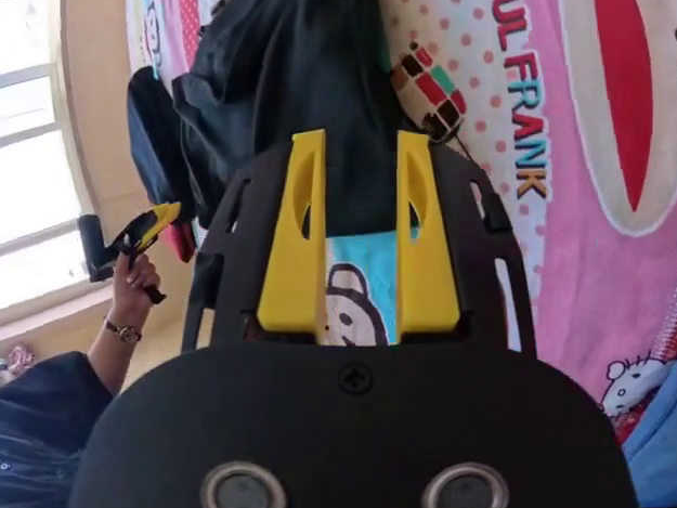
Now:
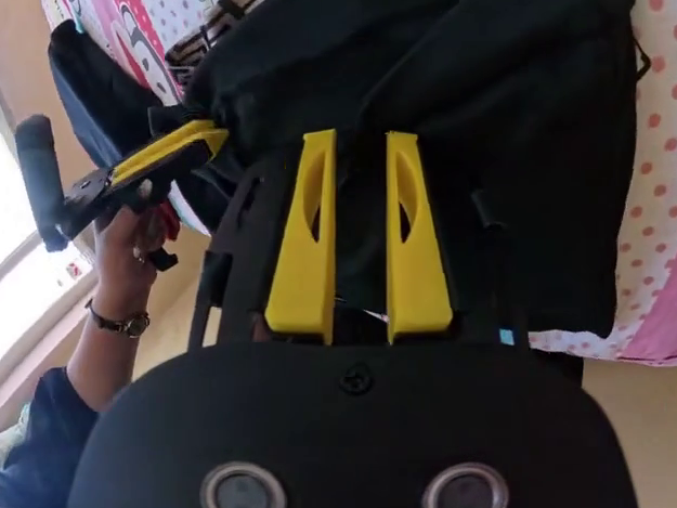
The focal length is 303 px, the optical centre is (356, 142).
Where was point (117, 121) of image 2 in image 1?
[170, 157]
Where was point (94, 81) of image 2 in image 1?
[160, 121]
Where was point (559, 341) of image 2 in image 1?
hidden
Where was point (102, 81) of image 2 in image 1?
[166, 123]
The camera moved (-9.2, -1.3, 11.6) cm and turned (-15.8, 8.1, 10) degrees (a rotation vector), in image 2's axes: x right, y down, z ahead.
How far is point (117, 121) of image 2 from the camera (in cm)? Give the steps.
Match in image 1: (170, 157)
Lens distortion: too large to triangulate
Estimated depth ~ 39.5 cm
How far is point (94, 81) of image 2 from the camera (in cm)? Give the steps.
Match in image 1: (160, 121)
Lens distortion: too large to triangulate
Estimated depth ~ 41.1 cm
